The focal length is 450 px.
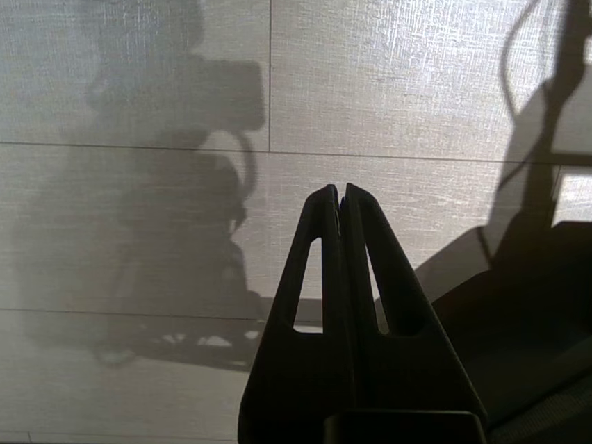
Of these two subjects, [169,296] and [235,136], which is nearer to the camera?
[235,136]

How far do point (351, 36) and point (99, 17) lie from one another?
0.708 feet

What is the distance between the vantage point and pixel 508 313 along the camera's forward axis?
500 millimetres

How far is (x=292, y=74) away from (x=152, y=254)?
237 millimetres

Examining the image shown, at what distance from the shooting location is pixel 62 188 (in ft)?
1.484

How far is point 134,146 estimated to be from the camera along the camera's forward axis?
43.0cm

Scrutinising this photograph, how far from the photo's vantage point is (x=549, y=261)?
18.55 inches

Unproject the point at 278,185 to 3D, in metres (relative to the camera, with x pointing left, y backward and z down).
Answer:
(0.016, -0.444, -0.036)

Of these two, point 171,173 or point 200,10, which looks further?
point 171,173

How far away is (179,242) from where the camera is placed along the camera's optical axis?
0.473 meters

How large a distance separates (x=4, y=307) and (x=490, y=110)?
562 mm

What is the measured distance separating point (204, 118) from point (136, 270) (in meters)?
0.187

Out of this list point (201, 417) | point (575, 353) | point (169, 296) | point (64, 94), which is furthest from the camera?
point (201, 417)

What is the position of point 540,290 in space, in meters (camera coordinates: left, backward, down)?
(-0.266, -0.487, 0.074)

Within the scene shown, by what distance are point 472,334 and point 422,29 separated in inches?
13.14

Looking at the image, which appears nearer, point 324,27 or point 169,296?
point 324,27

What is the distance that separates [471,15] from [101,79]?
0.326m

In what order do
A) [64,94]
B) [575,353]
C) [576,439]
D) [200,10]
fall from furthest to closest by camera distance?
[64,94] → [200,10] → [575,353] → [576,439]

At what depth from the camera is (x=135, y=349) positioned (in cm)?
53.9

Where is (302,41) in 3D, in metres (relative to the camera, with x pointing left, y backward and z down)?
(-0.006, -0.387, -0.156)

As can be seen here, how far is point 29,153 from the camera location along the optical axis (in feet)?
1.436

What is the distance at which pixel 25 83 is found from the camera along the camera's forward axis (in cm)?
40.9

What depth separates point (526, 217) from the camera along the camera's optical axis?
45.1 cm
